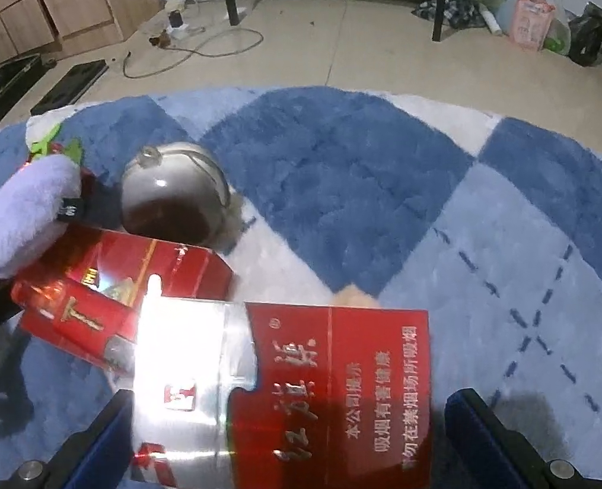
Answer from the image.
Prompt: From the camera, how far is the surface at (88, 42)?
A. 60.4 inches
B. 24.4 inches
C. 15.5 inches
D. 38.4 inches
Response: A

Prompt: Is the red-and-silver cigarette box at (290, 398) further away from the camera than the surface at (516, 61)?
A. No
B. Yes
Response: A

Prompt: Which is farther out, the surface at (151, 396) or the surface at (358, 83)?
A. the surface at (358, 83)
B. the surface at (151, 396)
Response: A

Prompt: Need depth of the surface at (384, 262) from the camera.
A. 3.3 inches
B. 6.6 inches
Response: B

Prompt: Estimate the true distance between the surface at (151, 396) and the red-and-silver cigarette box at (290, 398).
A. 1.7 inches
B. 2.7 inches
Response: A

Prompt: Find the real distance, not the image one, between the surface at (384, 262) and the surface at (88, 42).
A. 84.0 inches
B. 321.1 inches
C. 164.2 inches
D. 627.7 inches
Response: A

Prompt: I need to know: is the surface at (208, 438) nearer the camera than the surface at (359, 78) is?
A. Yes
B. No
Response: A

